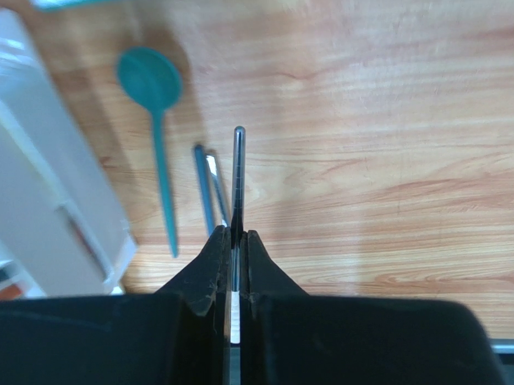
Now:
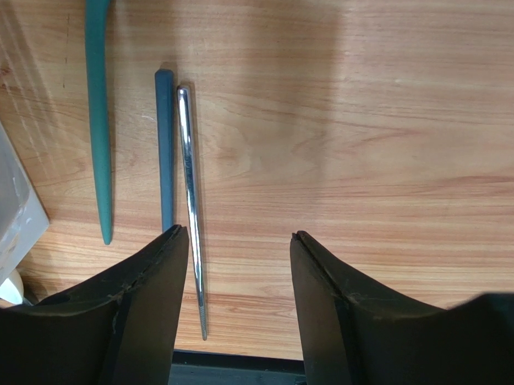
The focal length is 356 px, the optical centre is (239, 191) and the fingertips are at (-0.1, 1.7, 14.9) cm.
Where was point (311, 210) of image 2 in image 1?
[305, 219]
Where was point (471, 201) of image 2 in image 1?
[414, 200]
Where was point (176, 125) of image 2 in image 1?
[208, 175]
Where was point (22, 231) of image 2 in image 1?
[124, 252]
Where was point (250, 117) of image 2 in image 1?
[253, 165]
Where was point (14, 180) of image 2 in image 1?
[121, 220]
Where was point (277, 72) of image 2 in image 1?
[264, 137]
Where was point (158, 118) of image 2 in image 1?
[198, 173]
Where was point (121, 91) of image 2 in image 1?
[174, 160]
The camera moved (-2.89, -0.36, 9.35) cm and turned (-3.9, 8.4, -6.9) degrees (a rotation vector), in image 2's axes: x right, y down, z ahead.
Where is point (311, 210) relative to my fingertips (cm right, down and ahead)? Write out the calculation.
In image 1: (305, 219)
Lens distortion: small
With the camera's turn undone = (305, 219) rotated by (3.9, -8.4, 6.9) degrees = (250, 199)
Disparity in x = 250 - 311 = -61 px
Pixels from centre = 250 - 239 = 11 px
Depth = (focal length * move right - pixels from centre * move ahead) / disparity = (356 * (-2.89) - 11 * 9.35) / (-61) = (-1028.84 - 102.85) / (-61) = -1131.69 / (-61) = 18.6 cm
Right of the camera = (x - centre x) * depth / focal length = (311 - 239) * 18.6 / 356 = 3.8 cm
Down from the camera = (y - centre y) * depth / focal length = (210 - 191) * 18.6 / 356 = 1.0 cm
Offset = (right, down, depth) - fingertips = (3.8, 1.0, 18.6) - (-0.1, 1.7, 14.9) = (3.9, -0.7, 3.7) cm
Between the fingers? no
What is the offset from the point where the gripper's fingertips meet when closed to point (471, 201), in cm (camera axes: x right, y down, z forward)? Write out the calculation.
In image 1: (414, 200)
Lens distortion: small
With the camera's turn undone = (414, 200) rotated by (3.9, -8.4, 6.9) degrees = (352, 193)
Disparity in x = 352 - 471 = -119 px
Pixels from centre = 352 - 239 = 113 px
Depth = (focal length * move right - pixels from centre * move ahead) / disparity = (356 * (-2.89) - 113 * 9.35) / (-119) = (-1028.84 - 1056.55) / (-119) = -2085.39 / (-119) = 17.5 cm
Right of the camera = (x - centre x) * depth / focal length = (471 - 239) * 17.5 / 356 = 11.4 cm
Down from the camera = (y - centre y) * depth / focal length = (201 - 191) * 17.5 / 356 = 0.5 cm
Offset = (right, down, depth) - fingertips = (11.4, 0.5, 17.5) - (-0.1, 1.7, 14.9) = (11.5, -1.2, 2.6) cm
Between the fingers? no
